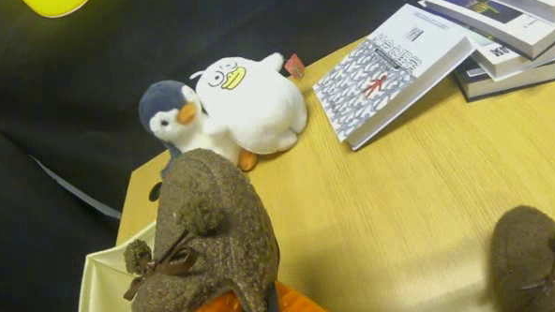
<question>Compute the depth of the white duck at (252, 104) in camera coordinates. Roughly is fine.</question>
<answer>455 millimeters</answer>
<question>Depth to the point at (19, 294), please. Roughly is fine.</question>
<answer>540 millimeters</answer>
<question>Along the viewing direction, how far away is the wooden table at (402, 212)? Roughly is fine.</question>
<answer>341 millimeters</answer>
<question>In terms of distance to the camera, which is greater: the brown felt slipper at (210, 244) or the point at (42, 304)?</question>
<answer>The point at (42, 304)</answer>
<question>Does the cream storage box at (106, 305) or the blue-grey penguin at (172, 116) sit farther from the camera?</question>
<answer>The blue-grey penguin</answer>
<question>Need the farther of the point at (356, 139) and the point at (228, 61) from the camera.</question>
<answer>The point at (228, 61)</answer>
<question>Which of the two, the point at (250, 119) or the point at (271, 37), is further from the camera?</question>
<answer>The point at (271, 37)</answer>
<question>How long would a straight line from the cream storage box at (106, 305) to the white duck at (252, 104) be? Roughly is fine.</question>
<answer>389 millimeters</answer>
